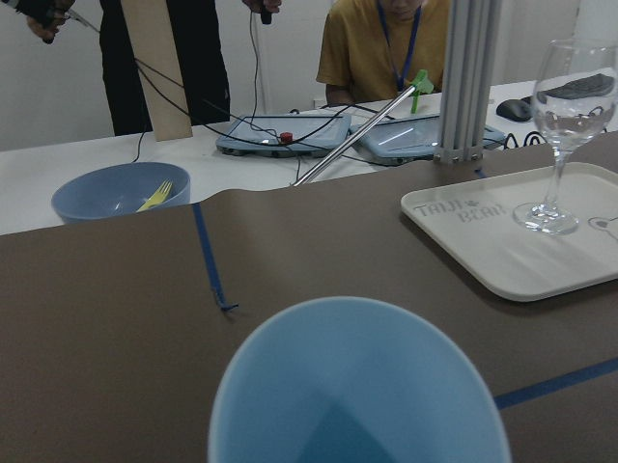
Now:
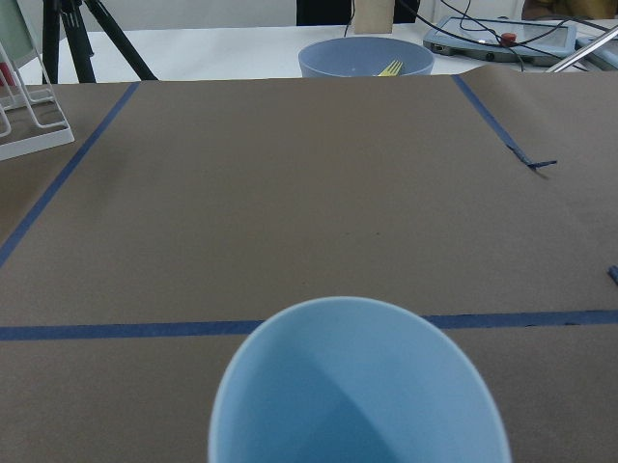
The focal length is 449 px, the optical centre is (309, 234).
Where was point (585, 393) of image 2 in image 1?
out of view
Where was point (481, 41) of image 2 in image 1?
[264, 142]
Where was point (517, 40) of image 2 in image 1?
[294, 137]
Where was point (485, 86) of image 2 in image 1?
[218, 214]
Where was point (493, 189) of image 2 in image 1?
[177, 347]
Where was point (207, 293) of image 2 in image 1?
out of view
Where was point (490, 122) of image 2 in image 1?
[207, 259]
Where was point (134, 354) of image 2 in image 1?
out of view
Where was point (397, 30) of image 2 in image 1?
[198, 132]
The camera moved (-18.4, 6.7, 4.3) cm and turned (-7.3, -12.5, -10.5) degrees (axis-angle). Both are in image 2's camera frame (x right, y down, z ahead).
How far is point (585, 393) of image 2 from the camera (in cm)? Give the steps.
In image 1: out of view, so can't triangulate
Depth by eye ≈ 21.8 cm
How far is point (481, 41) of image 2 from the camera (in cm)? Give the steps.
In image 1: (264, 142)
Lens distortion: small
Without the rotation = (264, 142) rotated by (7.3, 12.5, 10.5) degrees = (386, 82)
Shift in x = 386 − 481 = -95 px
Pixels from centre = 386 − 309 = 77 px
Depth = (focal length × move right − pixels from centre × move ahead) / shift = (449 × (-18.4) − 77 × 4.3) / (-95) = (-8261.6 − 331.1) / (-95) = -8592.7 / (-95) = 90.4 cm
